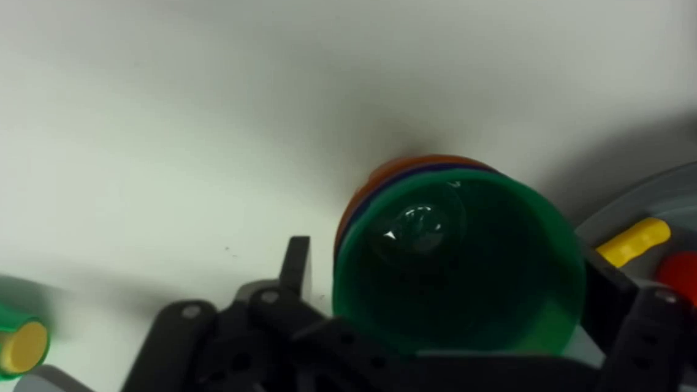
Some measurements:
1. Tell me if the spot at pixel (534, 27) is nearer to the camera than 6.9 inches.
no
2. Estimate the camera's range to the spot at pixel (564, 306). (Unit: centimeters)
It's about 15 centimeters away.
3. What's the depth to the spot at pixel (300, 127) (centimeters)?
Its depth is about 24 centimeters.
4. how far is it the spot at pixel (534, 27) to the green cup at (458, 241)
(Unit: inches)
Approximately 5 inches.
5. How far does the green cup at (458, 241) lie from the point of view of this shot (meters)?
I'd say 0.23 meters.
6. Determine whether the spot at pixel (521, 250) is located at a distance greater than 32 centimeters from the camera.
no
